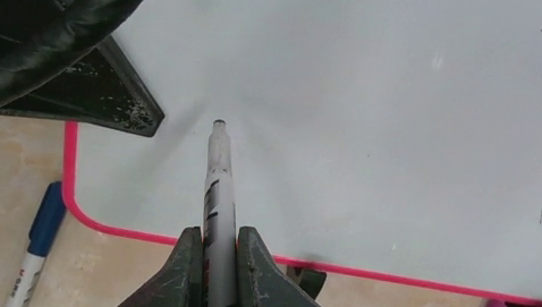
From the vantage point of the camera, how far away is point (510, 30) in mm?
185

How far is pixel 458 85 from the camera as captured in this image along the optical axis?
0.200 m

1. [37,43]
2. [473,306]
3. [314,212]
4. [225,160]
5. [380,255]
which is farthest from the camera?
[473,306]

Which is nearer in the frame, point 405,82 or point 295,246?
point 405,82

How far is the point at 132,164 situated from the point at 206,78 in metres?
0.058

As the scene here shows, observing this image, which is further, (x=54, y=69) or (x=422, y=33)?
(x=422, y=33)

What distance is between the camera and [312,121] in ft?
0.685

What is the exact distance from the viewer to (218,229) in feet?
0.419

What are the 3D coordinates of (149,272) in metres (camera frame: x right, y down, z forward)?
(-0.069, 0.067, 0.269)

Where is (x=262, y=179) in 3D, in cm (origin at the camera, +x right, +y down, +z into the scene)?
(-0.4, 1.2, 22.9)

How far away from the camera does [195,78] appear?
0.630 feet

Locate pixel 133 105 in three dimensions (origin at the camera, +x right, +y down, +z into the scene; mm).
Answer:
(-55, -19, 191)

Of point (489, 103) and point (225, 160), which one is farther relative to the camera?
point (489, 103)

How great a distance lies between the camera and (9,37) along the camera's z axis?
16.1 cm

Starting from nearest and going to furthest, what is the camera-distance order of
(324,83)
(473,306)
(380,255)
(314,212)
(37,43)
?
(37,43) → (324,83) → (314,212) → (380,255) → (473,306)

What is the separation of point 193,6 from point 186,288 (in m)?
0.114

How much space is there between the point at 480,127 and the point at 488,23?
4.9 cm

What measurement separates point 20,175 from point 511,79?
0.241 meters

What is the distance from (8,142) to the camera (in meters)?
0.257

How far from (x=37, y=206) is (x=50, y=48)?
0.626 ft

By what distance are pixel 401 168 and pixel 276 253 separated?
0.082 m

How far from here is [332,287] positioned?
0.974 ft

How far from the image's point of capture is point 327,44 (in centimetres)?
18.5
